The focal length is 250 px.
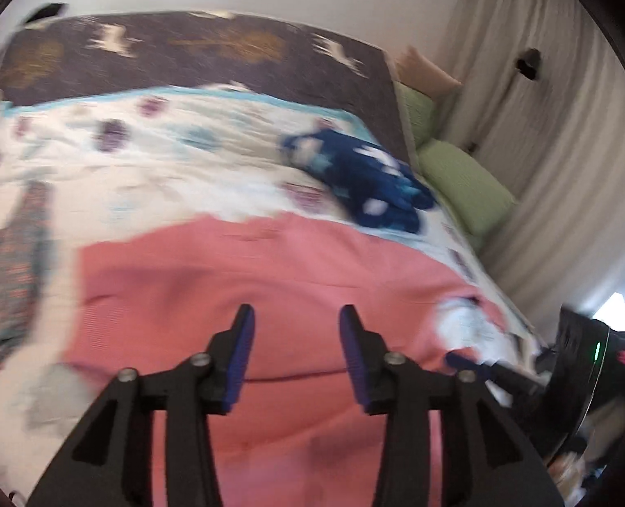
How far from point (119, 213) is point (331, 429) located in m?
0.36

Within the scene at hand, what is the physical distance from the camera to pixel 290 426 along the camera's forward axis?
168 millimetres

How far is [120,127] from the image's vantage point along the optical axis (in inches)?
17.66

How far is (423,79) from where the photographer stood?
999mm

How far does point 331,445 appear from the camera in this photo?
6.12 inches

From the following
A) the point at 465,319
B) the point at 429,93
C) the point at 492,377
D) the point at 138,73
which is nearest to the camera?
the point at 492,377

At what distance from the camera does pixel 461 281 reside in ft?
1.36

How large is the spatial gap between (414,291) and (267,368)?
22.9 centimetres

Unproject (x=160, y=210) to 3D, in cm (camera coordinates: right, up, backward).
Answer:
(-20.9, 5.9, -29.9)

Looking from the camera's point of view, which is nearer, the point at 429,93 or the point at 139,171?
the point at 139,171

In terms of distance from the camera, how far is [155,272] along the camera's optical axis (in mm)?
228

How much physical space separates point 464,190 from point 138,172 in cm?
113.7

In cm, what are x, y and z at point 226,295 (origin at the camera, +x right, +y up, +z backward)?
(-8.6, -4.2, -24.1)

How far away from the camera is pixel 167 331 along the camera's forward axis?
192 mm

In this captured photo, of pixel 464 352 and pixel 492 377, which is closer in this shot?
pixel 492 377

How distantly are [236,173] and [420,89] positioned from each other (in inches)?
48.05

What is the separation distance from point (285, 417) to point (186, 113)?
0.71 meters

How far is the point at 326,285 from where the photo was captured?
0.959ft

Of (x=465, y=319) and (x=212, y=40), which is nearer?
(x=465, y=319)

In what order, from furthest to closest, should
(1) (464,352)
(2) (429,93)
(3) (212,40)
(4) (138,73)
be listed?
(2) (429,93) → (3) (212,40) → (4) (138,73) → (1) (464,352)

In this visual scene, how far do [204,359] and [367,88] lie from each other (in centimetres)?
115.6

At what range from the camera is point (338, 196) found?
0.42 meters

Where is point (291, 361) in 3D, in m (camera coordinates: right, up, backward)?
(-0.018, -0.098, -0.215)
